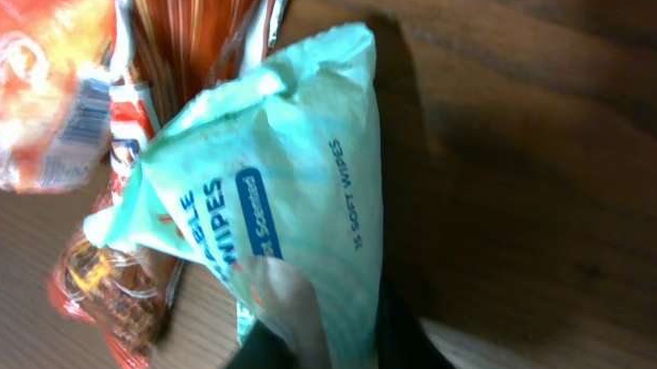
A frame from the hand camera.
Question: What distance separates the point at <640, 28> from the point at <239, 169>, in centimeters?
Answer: It's about 8.7 centimeters.

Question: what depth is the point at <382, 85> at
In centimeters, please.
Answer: I'd say 9.1 centimeters.

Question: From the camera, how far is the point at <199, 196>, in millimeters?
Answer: 62 millimeters.

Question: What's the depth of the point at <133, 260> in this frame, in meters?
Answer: Somewhere near 0.097 meters.

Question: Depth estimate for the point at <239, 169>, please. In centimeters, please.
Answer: Looks like 6.2 centimeters.

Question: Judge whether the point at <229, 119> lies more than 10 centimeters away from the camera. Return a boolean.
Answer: false

